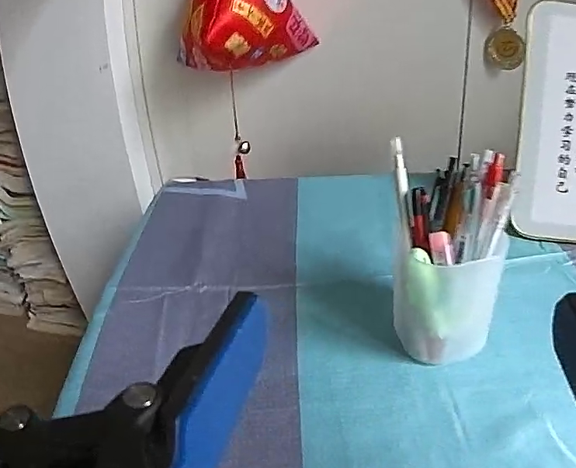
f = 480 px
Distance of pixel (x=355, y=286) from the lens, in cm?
40.0 centimetres

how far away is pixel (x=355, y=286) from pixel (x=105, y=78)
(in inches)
20.2 inches

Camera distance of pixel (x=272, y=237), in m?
0.468 metres

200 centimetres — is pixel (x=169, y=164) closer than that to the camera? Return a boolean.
true

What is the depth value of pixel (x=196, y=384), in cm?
9.0 centimetres

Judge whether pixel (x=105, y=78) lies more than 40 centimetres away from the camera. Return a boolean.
true

